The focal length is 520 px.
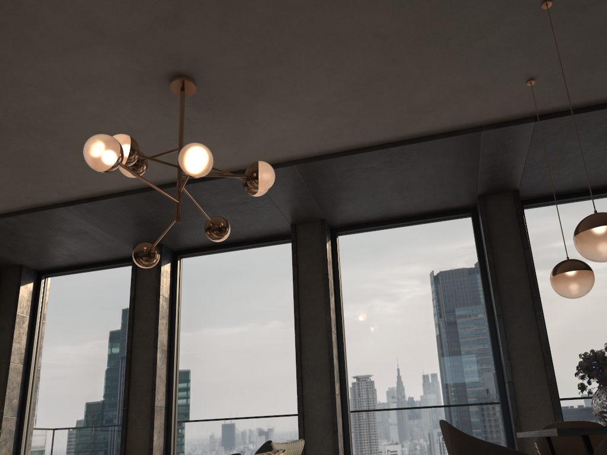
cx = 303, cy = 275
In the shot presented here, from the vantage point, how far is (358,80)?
11.5 ft

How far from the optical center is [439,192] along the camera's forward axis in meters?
5.03

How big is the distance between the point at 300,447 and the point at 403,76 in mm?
2443

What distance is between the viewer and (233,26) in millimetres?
3014

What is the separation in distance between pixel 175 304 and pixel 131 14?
3601 millimetres

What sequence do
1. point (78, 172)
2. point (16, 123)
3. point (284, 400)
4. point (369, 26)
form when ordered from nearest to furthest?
point (369, 26) < point (16, 123) < point (78, 172) < point (284, 400)

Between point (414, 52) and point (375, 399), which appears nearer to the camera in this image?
point (414, 52)

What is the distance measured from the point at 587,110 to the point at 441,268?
197 centimetres

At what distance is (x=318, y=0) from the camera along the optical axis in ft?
9.39

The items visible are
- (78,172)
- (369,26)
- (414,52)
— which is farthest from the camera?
(78,172)

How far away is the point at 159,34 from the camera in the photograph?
10.00ft

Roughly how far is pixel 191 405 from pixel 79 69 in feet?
11.7

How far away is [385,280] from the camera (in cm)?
544

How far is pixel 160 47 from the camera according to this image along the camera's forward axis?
3.14m

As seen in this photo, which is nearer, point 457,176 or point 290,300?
point 457,176

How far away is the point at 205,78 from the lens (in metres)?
3.42

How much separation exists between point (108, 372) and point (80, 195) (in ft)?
7.16

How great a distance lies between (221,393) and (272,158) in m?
2.60

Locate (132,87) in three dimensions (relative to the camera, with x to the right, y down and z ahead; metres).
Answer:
(-1.14, -1.25, 3.47)

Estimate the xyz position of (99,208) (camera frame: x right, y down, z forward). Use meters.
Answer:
(-1.97, -0.64, 5.06)

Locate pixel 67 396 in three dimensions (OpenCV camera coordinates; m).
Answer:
(-2.73, 1.40, 6.07)

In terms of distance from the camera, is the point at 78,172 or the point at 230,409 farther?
the point at 230,409

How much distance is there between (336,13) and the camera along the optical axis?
116 inches
